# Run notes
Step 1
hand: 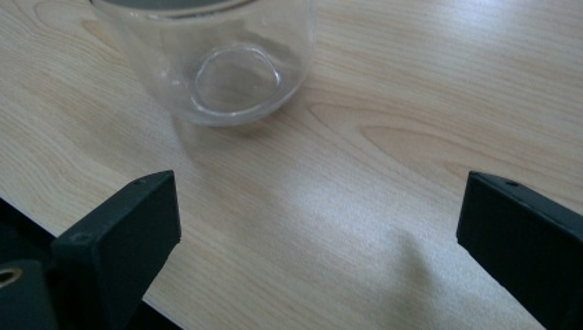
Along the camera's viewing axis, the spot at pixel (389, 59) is 6.4 inches out.
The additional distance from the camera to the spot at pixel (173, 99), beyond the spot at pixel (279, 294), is 1.5 inches.
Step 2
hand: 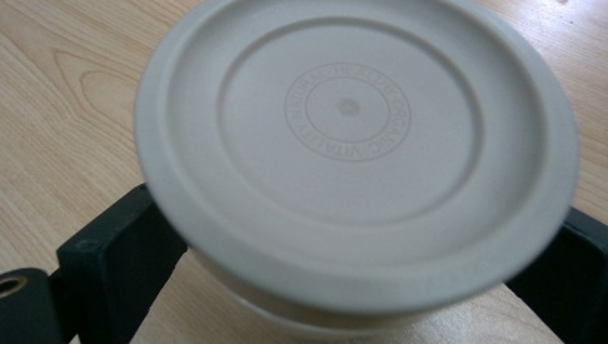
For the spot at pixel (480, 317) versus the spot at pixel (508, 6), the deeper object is the spot at pixel (508, 6).
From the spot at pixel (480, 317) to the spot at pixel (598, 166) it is 4.0 inches.
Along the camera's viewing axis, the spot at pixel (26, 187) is 5.6 inches out.
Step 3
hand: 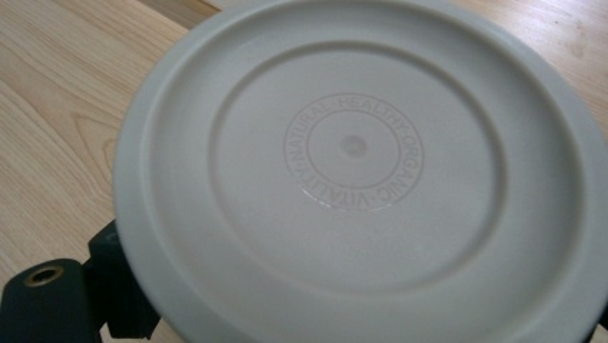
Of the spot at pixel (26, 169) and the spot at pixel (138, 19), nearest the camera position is the spot at pixel (26, 169).
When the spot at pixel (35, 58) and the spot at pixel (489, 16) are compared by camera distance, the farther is the spot at pixel (489, 16).
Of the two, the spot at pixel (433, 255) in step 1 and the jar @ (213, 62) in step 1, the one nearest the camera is the spot at pixel (433, 255) in step 1.
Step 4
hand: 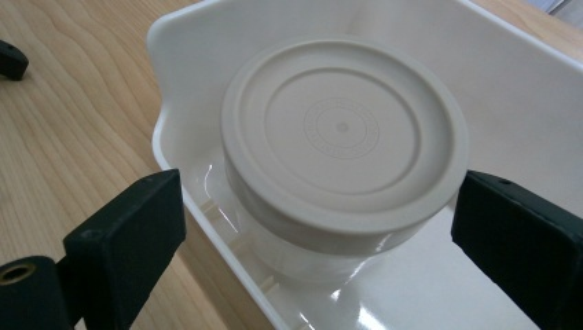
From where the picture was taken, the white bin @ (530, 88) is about 5.1 inches away.
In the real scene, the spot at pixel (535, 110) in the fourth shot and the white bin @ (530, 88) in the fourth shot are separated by 0.4 inches, point to point.
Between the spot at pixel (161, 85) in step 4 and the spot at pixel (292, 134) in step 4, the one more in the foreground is the spot at pixel (292, 134) in step 4.
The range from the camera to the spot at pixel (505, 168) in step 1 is 5.2 inches.
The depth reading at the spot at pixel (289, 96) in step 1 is 6.0 inches.
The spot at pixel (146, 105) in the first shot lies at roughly 6.1 inches from the camera.
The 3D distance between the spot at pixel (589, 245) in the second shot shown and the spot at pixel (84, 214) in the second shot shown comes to 6.7 inches.
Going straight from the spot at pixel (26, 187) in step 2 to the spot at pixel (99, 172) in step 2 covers 1.3 inches.
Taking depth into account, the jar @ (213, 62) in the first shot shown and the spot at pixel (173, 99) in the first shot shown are 1.2 inches apart.
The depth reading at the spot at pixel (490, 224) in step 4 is 3.1 inches.
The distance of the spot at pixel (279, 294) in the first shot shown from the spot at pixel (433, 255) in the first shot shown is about 2.5 inches.
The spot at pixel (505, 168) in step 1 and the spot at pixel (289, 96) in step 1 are 4.1 inches apart.
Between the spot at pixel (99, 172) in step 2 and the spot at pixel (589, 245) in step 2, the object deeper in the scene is the spot at pixel (99, 172) in step 2.
